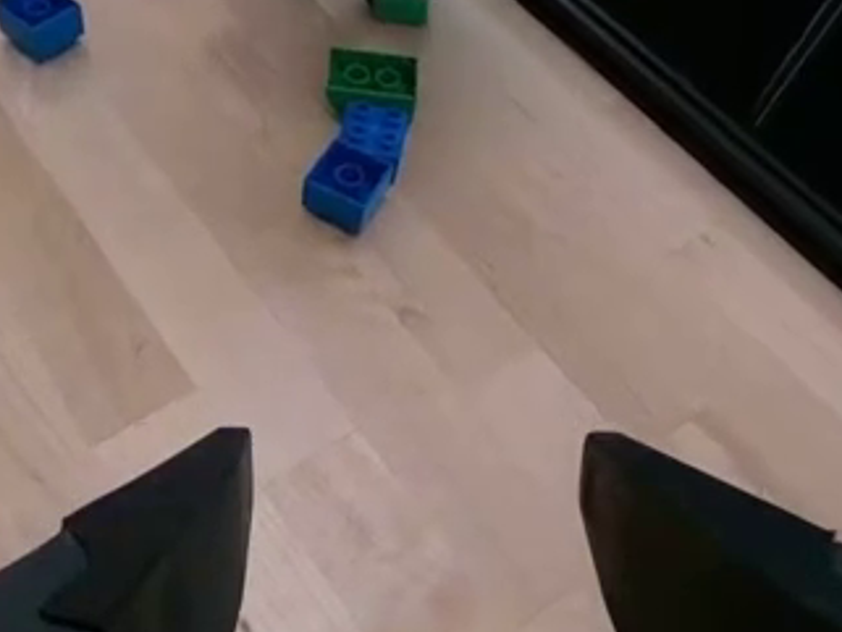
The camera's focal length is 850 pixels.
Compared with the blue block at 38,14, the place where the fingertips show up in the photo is lower.
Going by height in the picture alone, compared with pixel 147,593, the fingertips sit higher.
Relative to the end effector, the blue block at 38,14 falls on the left.
